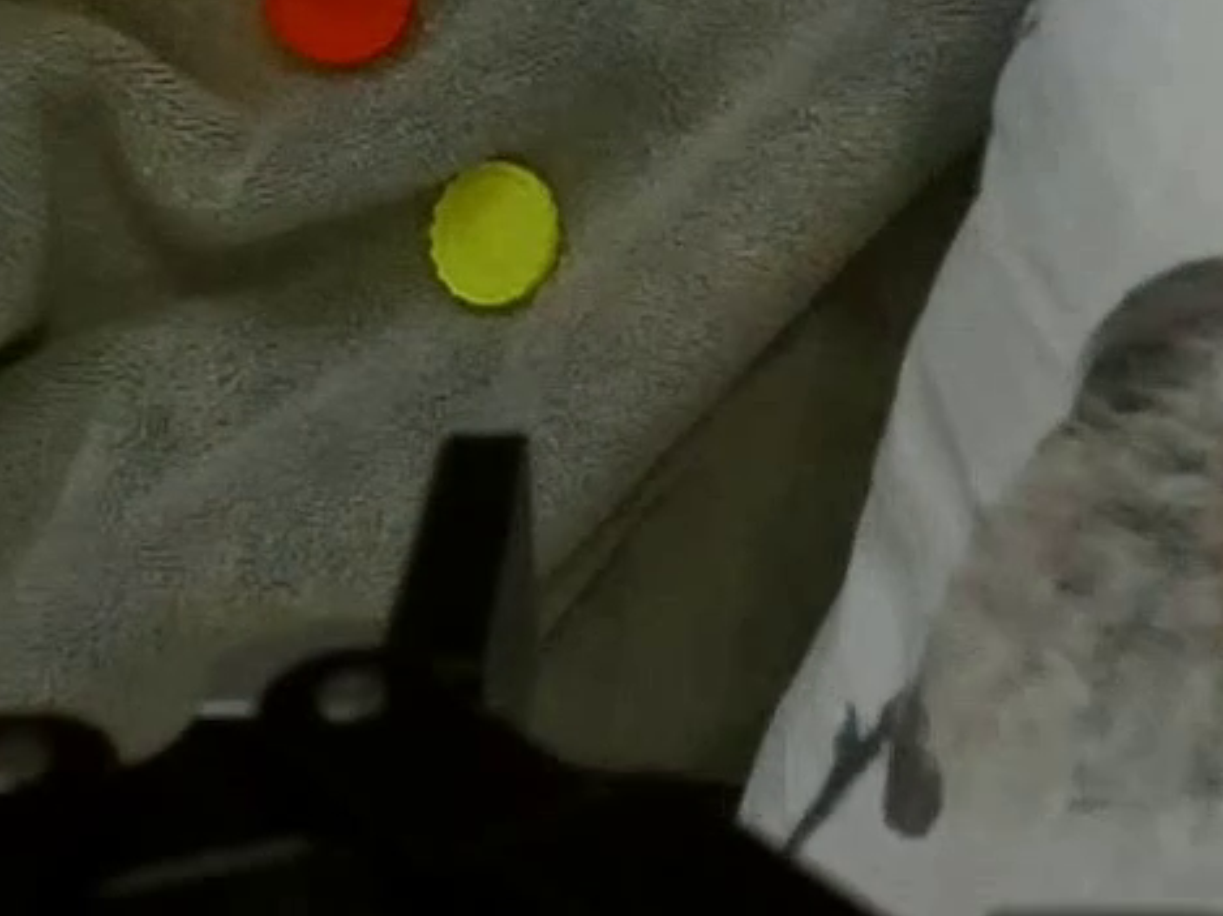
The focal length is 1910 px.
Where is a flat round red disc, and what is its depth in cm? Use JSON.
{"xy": [340, 11], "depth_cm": 41.0}
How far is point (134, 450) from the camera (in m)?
0.412
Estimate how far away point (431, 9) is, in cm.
41.3
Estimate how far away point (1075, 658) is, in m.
0.270
